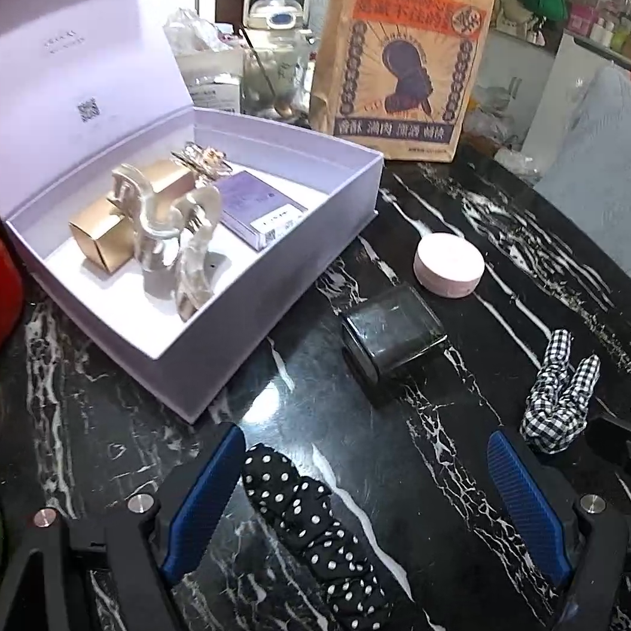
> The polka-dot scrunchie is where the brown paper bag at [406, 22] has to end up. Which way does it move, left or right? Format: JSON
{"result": "left"}
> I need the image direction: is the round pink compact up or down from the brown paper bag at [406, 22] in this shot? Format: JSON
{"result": "down"}
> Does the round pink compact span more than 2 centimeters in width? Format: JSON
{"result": true}
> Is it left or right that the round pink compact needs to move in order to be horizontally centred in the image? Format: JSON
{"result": "left"}
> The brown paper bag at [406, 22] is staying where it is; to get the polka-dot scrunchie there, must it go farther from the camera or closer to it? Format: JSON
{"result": "farther"}
